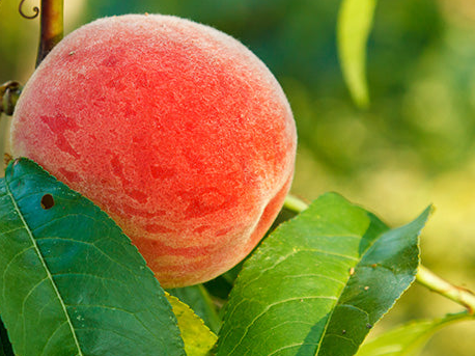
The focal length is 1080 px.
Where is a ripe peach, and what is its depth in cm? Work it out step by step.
Pixel: (164, 137)
Opposite edges: (50, 52), (272, 220)
Span in the image = sqrt((272 - 50)**2 + (220 - 52)**2) = 278 px
Real span ~ 7.1 cm
Depth = focal length * real span / span in the image = 1080 * 7.1 / 278 = 27.6 cm
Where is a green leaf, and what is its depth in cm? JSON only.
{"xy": [298, 337], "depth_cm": 26.6}
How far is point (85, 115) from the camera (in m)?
0.270
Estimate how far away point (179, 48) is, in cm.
28.2
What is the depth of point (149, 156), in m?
0.267
